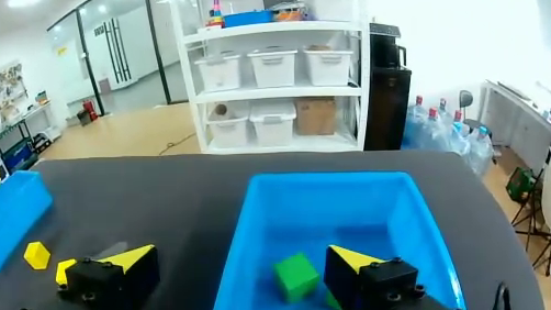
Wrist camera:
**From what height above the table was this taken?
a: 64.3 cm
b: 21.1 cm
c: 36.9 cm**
b

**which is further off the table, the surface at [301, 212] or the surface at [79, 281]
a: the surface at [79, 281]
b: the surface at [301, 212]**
a

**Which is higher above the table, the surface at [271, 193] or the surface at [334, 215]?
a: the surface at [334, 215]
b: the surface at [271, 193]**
b

